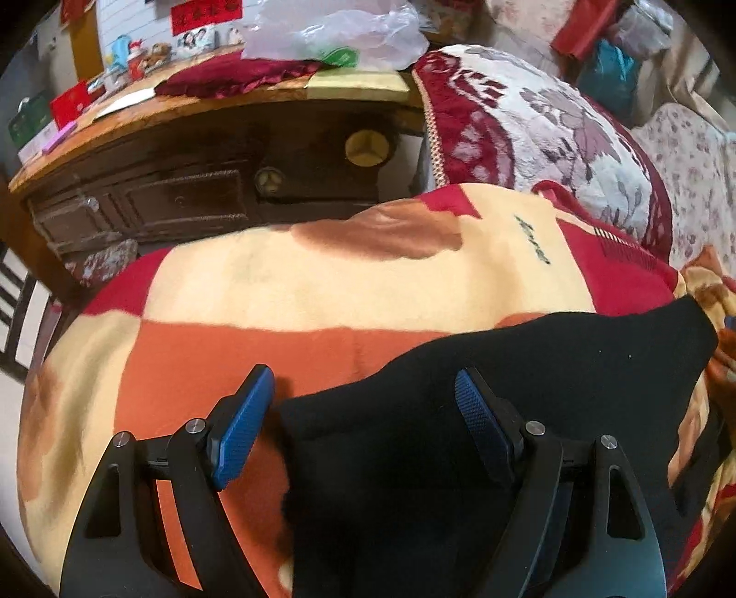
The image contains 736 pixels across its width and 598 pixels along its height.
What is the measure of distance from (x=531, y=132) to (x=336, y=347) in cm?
32.2

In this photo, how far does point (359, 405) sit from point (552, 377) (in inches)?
3.64

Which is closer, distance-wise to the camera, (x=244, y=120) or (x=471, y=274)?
(x=471, y=274)

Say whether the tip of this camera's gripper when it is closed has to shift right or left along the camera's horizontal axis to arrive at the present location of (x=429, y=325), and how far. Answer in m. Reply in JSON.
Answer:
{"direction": "right", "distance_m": 0.036}

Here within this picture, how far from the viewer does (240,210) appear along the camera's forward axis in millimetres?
565

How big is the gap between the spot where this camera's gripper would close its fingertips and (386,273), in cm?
6.2

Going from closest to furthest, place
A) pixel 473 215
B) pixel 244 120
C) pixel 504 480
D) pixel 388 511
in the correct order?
pixel 504 480 → pixel 388 511 → pixel 473 215 → pixel 244 120

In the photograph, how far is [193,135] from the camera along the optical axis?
390 mm

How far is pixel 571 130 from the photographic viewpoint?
0.798 ft

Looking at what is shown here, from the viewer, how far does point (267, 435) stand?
0.368ft

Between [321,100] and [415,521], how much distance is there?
502 mm

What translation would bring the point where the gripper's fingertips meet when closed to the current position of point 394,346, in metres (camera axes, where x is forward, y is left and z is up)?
(0.010, -0.016, 0.011)

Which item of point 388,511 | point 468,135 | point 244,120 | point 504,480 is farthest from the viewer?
point 244,120

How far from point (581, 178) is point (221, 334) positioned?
40.3 cm

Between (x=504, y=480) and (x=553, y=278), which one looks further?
(x=553, y=278)

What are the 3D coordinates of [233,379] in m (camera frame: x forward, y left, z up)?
(0.123, 0.063, -0.038)

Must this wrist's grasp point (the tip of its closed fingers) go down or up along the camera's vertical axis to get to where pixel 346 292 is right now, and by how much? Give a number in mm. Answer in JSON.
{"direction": "up", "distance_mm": 39}

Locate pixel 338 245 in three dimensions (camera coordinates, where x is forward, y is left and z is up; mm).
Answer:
(170, 16, 33)

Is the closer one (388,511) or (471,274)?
(388,511)

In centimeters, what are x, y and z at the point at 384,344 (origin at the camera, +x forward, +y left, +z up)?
(14.1, -1.0, -2.2)

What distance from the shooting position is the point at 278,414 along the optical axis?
0.11m

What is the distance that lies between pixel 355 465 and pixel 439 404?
0.143 feet

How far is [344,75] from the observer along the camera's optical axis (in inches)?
14.72

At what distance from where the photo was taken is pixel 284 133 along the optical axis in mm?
423

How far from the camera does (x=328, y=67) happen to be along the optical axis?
0.39 metres

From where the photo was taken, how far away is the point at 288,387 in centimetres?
12.5

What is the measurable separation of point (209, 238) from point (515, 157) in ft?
1.01
